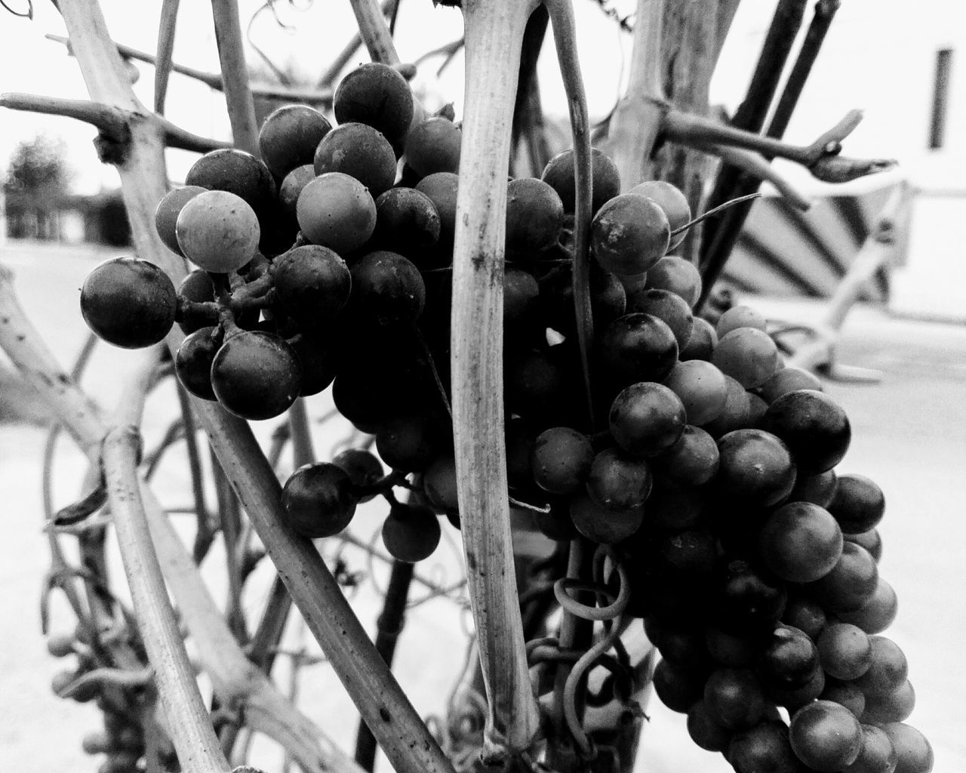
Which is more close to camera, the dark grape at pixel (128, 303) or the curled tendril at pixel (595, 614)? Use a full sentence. Depth-wise, of the dark grape at pixel (128, 303) and the curled tendril at pixel (595, 614), the nearer is the dark grape.
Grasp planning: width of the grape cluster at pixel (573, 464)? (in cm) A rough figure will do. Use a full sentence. The grape cluster at pixel (573, 464) has a width of 8 cm.
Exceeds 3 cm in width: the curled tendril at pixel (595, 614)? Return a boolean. False
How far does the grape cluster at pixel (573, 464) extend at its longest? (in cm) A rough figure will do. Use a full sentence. At full length, the grape cluster at pixel (573, 464) measures close to 17 cm.
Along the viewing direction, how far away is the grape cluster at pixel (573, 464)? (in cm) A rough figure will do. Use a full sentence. The distance between the lens and the grape cluster at pixel (573, 464) is 18 cm.
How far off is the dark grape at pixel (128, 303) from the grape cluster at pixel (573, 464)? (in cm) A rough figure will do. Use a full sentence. The dark grape at pixel (128, 303) lies at a distance from the grape cluster at pixel (573, 464) of about 8 cm.
